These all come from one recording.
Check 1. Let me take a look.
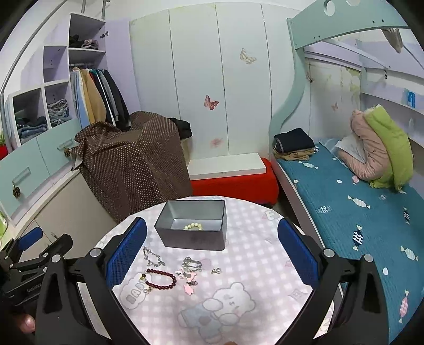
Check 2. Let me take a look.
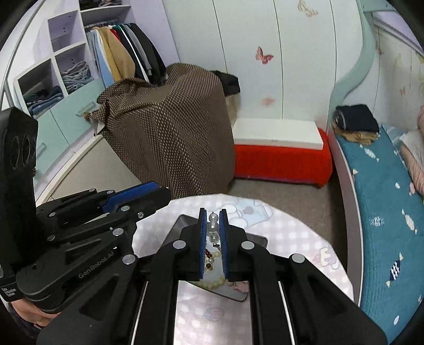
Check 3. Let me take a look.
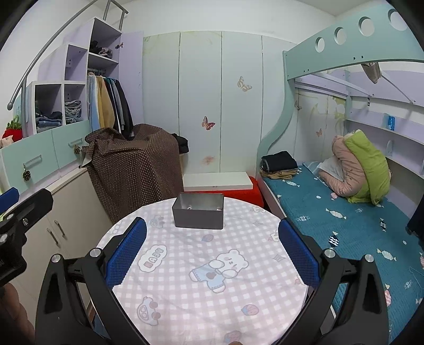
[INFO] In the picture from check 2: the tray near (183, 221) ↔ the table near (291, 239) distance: 0.19 metres
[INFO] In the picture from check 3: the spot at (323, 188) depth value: 1.16 metres
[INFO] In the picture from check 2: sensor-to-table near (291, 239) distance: 0.24 metres
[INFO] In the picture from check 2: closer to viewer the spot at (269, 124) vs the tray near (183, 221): the tray near (183, 221)
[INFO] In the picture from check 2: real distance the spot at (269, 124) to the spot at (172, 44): 0.94 metres
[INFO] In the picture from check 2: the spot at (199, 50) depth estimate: 0.93 metres
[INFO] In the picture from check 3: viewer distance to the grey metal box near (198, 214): 0.43 metres
